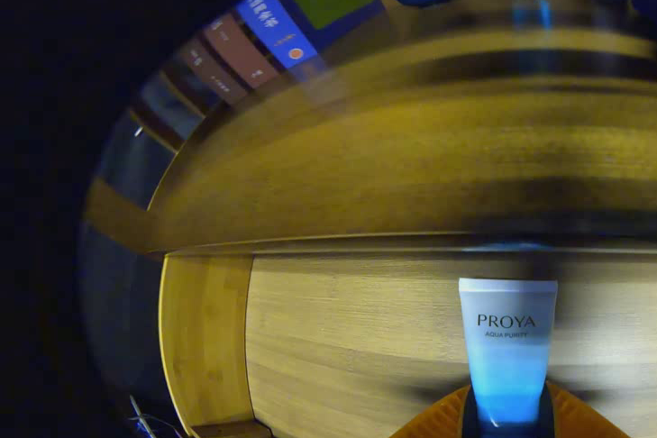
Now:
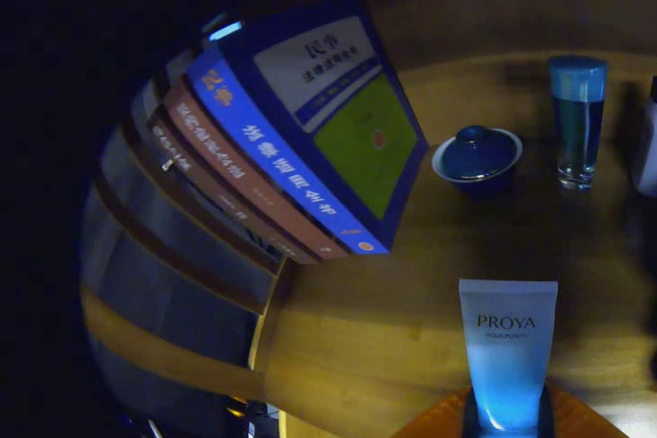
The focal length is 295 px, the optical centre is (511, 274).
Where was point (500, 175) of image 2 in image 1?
out of view
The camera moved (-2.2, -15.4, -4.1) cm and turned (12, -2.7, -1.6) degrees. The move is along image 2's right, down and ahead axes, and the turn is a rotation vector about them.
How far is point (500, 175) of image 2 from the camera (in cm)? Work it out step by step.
Match in image 1: out of view, so can't triangulate
Depth ≈ 18.5 cm
